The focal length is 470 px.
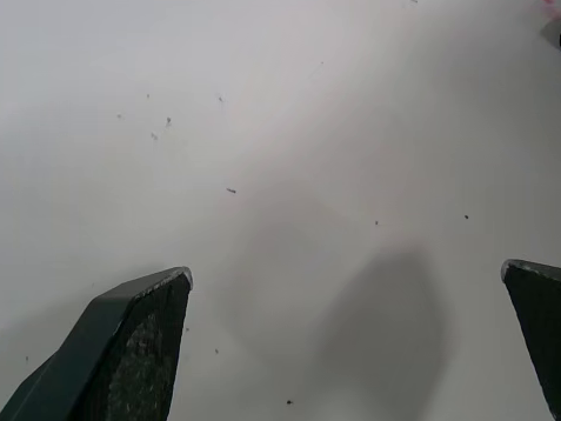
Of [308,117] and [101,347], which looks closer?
[101,347]

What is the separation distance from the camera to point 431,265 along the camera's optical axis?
12.7 cm

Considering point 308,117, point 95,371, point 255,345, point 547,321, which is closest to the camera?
point 95,371

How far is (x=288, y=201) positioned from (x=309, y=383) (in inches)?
2.01

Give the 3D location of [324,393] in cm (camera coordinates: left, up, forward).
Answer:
(-1.0, -4.4, 10.9)

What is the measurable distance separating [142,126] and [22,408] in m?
0.10

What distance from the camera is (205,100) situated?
0.15m

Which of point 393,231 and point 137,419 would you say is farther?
point 393,231

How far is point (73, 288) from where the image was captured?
11.6cm

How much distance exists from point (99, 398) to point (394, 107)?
128 millimetres

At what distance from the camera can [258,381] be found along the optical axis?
0.11m

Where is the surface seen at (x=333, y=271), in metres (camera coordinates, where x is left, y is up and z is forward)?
(-0.014, -0.017, 0.125)

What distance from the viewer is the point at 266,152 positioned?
14.3 cm

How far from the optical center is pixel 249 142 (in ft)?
0.47

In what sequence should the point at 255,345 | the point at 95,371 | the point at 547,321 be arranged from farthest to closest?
the point at 255,345 > the point at 547,321 > the point at 95,371

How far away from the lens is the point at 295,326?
0.12 metres

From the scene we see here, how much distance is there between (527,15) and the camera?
0.19 m

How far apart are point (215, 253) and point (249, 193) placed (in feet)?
0.07

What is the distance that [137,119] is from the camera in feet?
0.48

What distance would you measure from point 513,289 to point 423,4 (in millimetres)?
133

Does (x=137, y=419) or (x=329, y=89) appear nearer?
(x=137, y=419)

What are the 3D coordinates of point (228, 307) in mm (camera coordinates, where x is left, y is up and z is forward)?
(13, -25, 117)
